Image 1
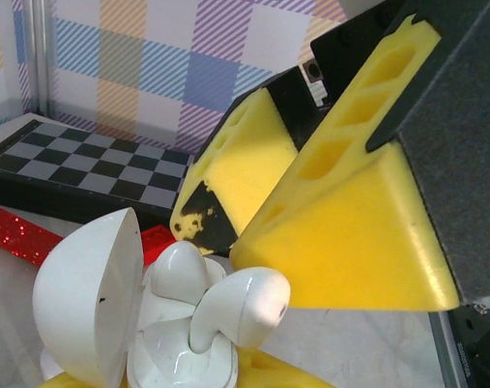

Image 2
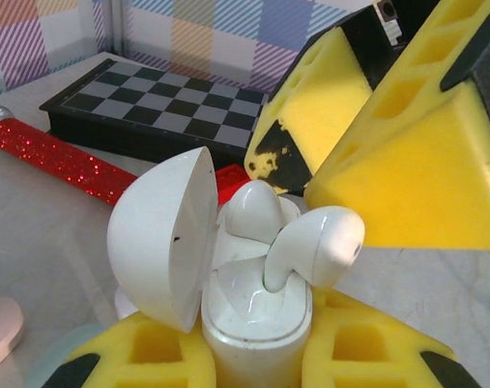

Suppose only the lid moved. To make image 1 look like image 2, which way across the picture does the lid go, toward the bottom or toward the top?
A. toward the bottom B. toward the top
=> B
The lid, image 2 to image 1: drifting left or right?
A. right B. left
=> B
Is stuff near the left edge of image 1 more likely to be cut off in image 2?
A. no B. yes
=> A
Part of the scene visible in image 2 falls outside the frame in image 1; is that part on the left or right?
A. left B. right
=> A
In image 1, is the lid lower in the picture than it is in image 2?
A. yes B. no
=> A
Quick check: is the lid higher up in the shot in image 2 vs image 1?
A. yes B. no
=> A
